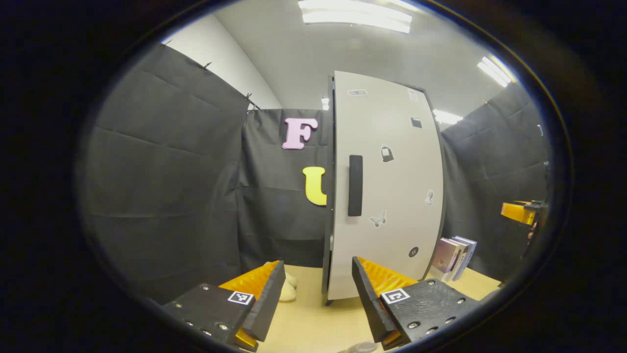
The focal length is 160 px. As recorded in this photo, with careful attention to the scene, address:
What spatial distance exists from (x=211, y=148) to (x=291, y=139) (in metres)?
0.65

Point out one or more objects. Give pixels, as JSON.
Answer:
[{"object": "table", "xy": [313, 328]}]

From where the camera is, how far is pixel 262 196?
107.2 centimetres

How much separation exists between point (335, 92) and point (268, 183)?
0.86m

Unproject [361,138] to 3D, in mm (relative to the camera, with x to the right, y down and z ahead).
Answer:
(135, -123, 403)

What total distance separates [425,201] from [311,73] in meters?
2.70

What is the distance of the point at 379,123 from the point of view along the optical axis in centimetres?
40.5

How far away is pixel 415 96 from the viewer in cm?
41.5

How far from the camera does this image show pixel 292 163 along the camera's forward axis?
119.2 cm

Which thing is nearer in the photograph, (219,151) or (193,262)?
(193,262)

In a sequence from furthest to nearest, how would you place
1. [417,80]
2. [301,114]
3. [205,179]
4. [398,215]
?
[417,80]
[301,114]
[205,179]
[398,215]

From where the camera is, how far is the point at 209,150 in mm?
842

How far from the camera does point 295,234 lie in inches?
40.94

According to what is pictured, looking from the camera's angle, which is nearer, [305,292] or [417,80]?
[305,292]

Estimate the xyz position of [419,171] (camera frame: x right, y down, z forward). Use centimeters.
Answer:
(31.3, -2.1, 38.0)

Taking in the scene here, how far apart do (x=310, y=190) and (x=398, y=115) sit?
0.86 metres

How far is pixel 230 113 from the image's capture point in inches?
40.34

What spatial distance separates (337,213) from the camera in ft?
1.25
